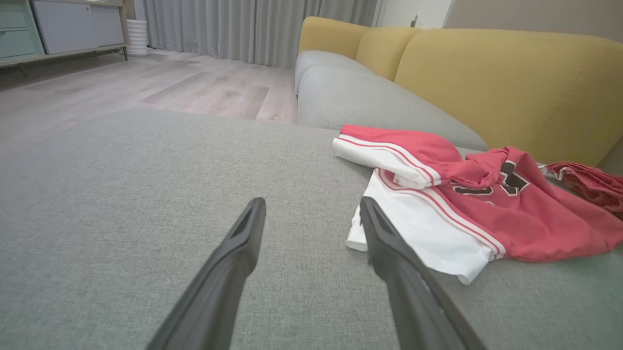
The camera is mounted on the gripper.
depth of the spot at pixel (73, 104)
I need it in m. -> 1.288 m
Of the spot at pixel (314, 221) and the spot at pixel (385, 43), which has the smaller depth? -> The spot at pixel (314, 221)
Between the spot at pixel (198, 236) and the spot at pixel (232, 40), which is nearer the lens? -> The spot at pixel (198, 236)
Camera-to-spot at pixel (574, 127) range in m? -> 0.603 m
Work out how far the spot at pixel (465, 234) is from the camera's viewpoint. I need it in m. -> 0.225 m
